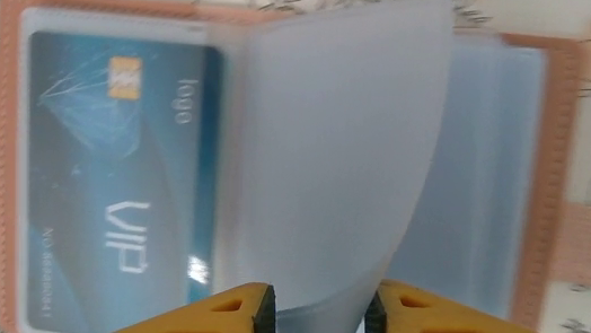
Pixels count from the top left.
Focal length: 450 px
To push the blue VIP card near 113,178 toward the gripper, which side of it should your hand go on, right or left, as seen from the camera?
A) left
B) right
A
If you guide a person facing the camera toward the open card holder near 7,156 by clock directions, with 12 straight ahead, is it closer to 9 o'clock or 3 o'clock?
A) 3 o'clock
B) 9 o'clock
A
